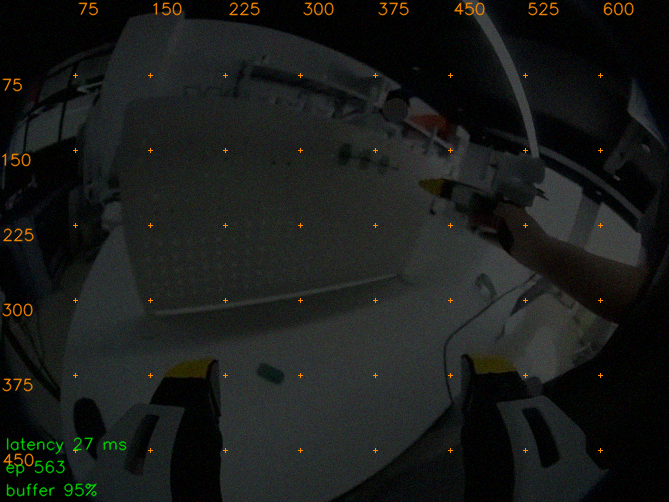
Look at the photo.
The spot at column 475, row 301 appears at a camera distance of 26.2 inches.
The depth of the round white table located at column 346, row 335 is 16.8 inches.
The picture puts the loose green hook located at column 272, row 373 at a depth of 11.8 inches.
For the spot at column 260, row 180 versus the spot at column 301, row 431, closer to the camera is the spot at column 301, row 431.
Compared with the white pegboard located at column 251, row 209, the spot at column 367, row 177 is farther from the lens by 3.7 inches.
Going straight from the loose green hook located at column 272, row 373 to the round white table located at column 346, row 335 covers 6.9 inches.
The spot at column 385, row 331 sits 18.1 inches from the camera.
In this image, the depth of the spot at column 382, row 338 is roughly 17.3 inches.
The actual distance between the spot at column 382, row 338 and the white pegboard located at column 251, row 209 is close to 14.0 inches.
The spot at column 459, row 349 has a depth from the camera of 17.4 inches.
